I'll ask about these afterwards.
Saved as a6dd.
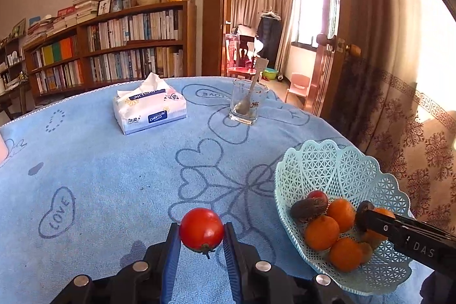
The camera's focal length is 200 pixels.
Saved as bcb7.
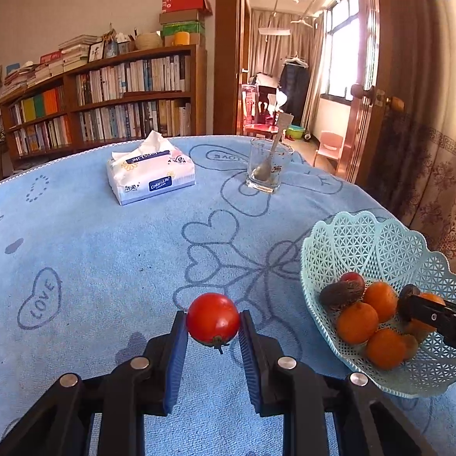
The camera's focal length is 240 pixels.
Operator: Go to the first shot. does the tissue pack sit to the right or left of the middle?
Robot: left
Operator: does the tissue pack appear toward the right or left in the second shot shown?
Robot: left
